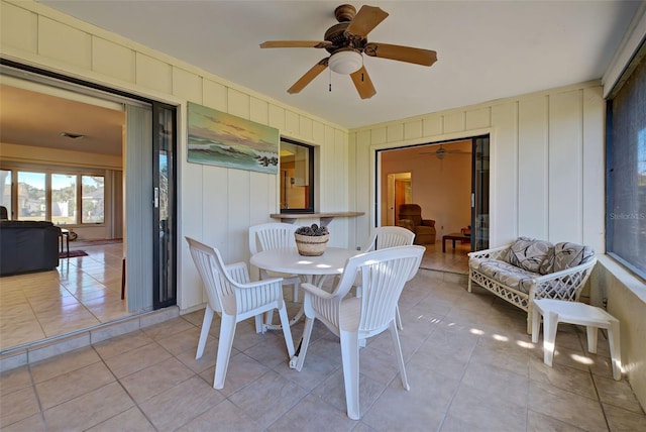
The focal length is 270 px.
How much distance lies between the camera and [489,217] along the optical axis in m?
3.58

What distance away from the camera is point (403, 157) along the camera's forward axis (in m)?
8.06

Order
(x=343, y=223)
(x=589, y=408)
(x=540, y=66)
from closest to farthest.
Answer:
(x=589, y=408) < (x=540, y=66) < (x=343, y=223)

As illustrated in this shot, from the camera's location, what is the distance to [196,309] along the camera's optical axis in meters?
2.79

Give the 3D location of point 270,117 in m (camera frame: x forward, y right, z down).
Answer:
(3.49, -0.70, -1.29)

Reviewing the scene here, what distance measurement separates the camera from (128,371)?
5.82 feet

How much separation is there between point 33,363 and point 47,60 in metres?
2.14

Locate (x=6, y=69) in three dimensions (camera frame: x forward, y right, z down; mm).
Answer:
(1851, -2203, -1023)

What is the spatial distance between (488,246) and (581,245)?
1024mm

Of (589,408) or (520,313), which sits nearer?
(589,408)

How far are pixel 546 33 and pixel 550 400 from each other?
8.60ft

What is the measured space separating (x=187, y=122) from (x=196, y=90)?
14.5 inches

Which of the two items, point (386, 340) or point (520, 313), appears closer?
point (386, 340)

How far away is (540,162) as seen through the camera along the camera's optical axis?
3193mm

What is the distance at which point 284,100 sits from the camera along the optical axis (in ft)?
11.6

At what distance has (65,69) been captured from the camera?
1958 millimetres

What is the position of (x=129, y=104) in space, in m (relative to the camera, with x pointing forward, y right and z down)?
(2.41, -1.76, -1.01)

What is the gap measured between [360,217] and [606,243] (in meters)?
3.10

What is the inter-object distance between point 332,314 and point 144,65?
8.69ft

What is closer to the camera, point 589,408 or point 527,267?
point 589,408

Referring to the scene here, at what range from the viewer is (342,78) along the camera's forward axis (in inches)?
113

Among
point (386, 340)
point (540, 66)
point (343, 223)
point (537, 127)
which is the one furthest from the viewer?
point (343, 223)

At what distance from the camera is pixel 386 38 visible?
7.18 feet
